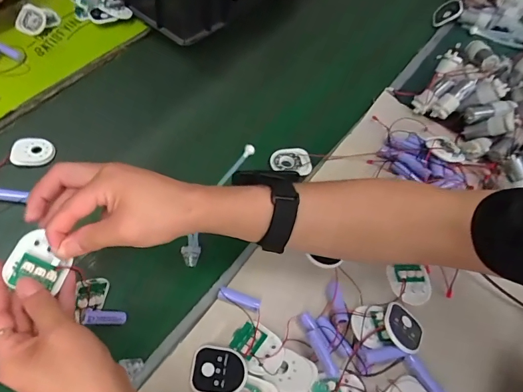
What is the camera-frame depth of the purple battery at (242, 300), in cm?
43.3
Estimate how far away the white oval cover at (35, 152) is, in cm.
54.4
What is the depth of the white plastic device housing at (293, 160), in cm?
55.7
